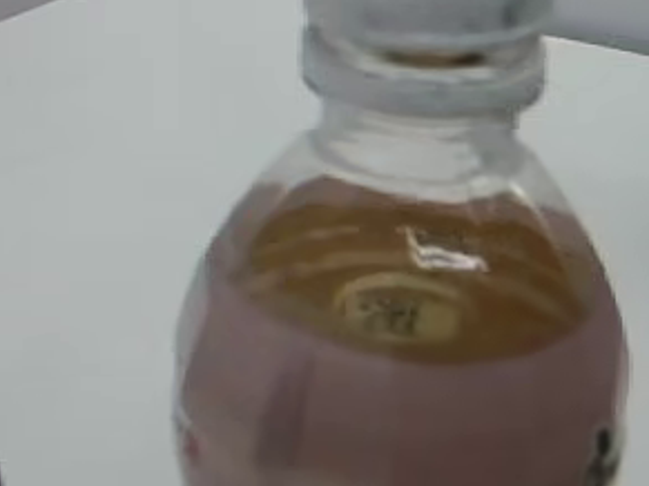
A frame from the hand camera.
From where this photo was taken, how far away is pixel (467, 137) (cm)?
Approximately 12.9 centimeters.

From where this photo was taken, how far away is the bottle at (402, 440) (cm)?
Approximately 12.7 centimeters.

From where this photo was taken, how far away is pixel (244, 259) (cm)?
Approximately 13.8 centimeters.

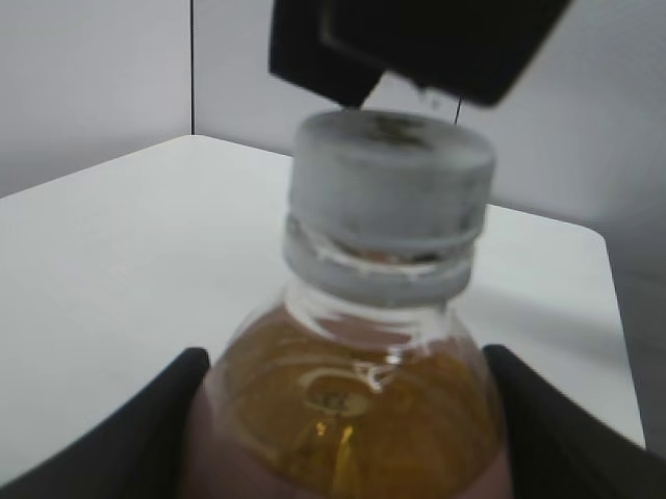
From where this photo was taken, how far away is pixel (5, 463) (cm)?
Approximately 25.0 centimeters.

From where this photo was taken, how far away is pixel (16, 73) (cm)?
Approximately 54.1 centimeters.

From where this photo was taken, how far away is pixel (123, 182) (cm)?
Approximately 56.3 centimeters.

